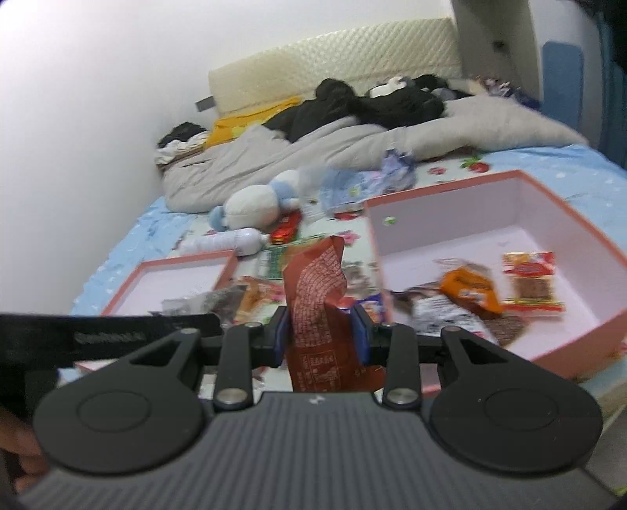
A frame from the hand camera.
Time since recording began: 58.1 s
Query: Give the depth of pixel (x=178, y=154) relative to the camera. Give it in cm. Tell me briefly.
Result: About 182.4cm from the camera.
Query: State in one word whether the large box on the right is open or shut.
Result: Open
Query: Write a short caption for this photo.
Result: Gripper holding a packet over a cluttered bed
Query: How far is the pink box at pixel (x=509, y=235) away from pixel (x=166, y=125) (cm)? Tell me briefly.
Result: About 241.2cm apart.
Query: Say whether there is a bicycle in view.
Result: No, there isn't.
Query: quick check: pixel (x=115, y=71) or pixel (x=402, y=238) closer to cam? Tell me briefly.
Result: Pixel (x=402, y=238).
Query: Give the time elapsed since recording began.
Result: 58.1 s
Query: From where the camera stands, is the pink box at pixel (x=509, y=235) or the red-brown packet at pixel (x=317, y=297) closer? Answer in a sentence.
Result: I'd say the red-brown packet.
